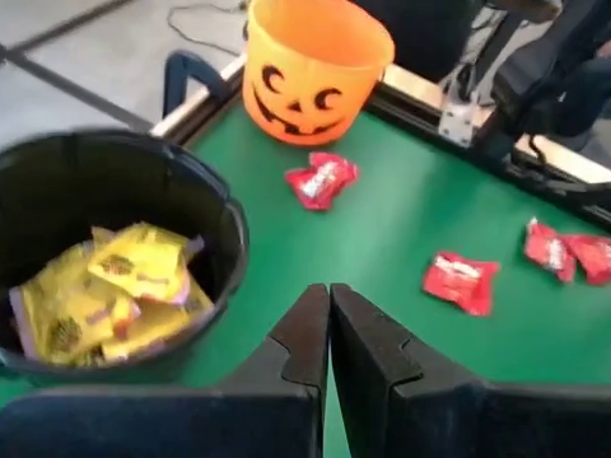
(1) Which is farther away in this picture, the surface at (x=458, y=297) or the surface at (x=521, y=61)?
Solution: The surface at (x=521, y=61) is more distant.
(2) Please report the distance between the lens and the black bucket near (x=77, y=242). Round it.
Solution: Around 34 cm.
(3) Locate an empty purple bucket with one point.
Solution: I don't see the empty purple bucket anywhere in the frame.
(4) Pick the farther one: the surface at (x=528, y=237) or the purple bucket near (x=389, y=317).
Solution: I can't see the purple bucket here.
